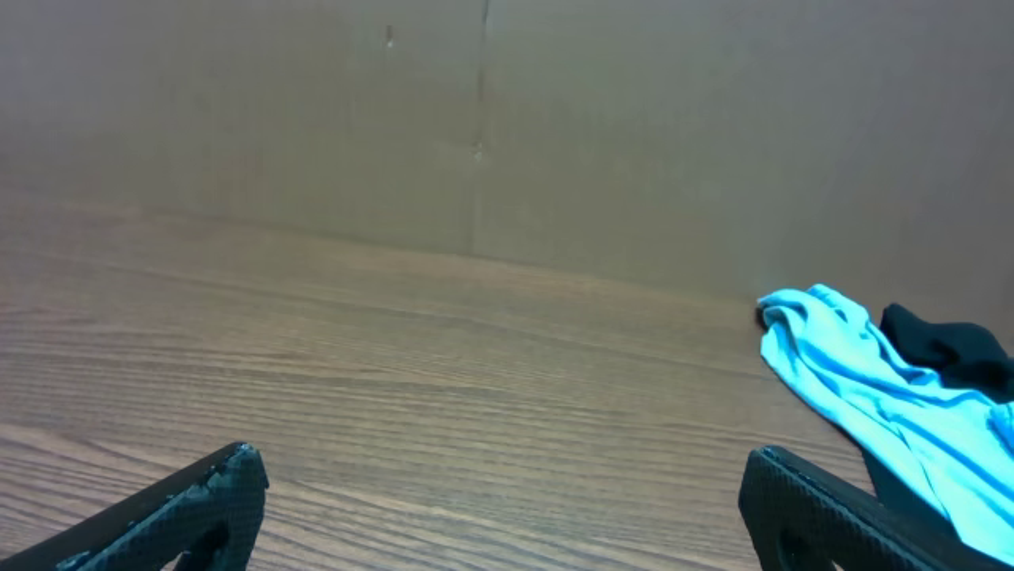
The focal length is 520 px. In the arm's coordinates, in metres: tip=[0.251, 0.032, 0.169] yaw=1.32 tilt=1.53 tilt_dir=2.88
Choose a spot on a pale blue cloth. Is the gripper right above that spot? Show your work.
Pale blue cloth: pixel (930, 427)
Going straight down, the gripper lands: below the picture
Offset right in the picture ≈ 0.339 m
Offset up in the picture ≈ 0.225 m
Picture right, in the arm's axes = (cos(yaw), sin(yaw)) = (cos(1.32), sin(1.32)) = (0.248, 0.969)
Picture up, in the arm's axes = (-sin(yaw), cos(yaw)) = (-0.969, 0.248)
Move = offset right × picture right + offset up × picture up = 0.339 × (0.248, 0.969) + 0.225 × (-0.969, 0.248) = (-0.134, 0.384) m
Goal = tip + move = (0.251, 0.032) + (-0.134, 0.384) = (0.117, 0.416) m
Length of the move = √((-0.134)² + 0.384²) = 0.407 m
Lined up (within 0.02 m)? 0.407 ≥ 0.02, so no
